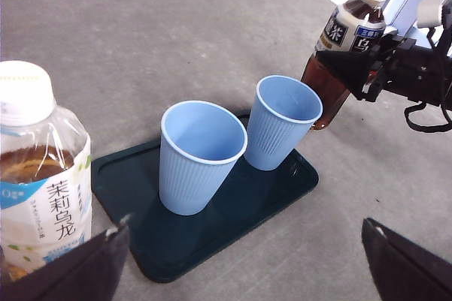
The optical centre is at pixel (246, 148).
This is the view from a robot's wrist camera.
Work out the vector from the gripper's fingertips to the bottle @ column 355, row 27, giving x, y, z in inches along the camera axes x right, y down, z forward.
(5.3, -7.1, 11.9)
